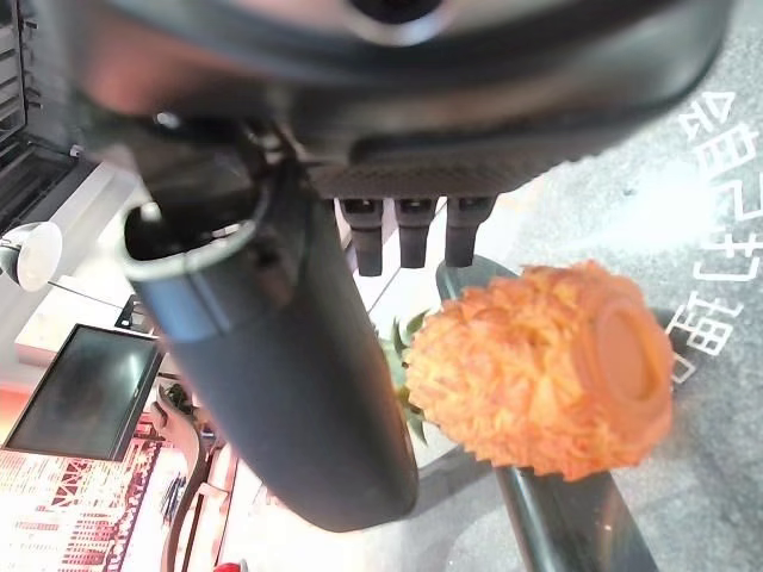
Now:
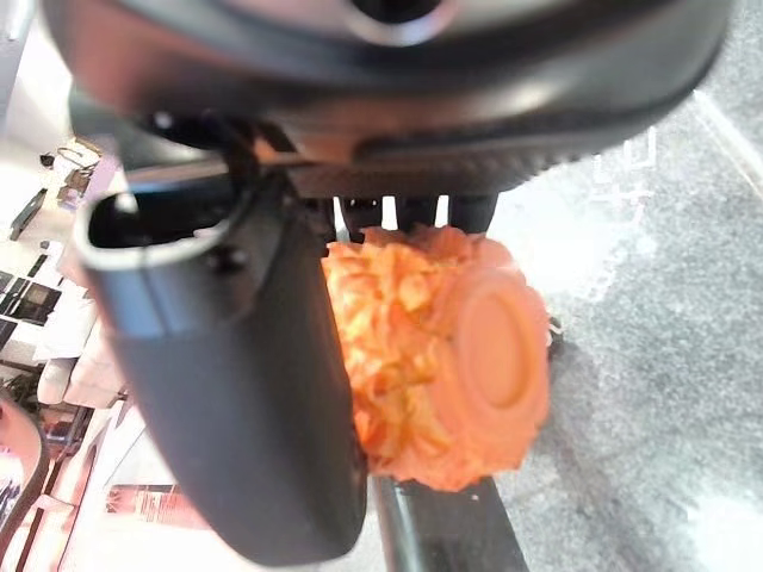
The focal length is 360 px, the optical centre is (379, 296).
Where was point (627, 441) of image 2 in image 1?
out of view
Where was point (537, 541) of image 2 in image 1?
[676, 547]
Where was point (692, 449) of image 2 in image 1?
out of view
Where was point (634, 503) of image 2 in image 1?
out of view
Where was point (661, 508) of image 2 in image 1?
out of view
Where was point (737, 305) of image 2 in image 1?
out of view
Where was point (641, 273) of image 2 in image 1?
out of view
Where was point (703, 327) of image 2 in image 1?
out of view
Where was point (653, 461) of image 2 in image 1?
out of view
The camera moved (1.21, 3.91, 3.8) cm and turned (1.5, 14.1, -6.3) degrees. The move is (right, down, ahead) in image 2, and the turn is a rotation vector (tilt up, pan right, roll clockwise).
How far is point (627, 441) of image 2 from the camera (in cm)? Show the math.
Match in image 1: out of view, so can't triangulate
Estimated depth ≈ 41.3 cm
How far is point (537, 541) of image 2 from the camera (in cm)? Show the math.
Match in image 1: (676, 547)
Lens distortion: small
With the camera's turn undone = (676, 547) rotated by (-1.5, -14.1, 6.3) degrees = (529, 547)
Shift in x = 529 - 537 = -8 px, too small to triangulate
Estimated depth ≈ 43.5 cm
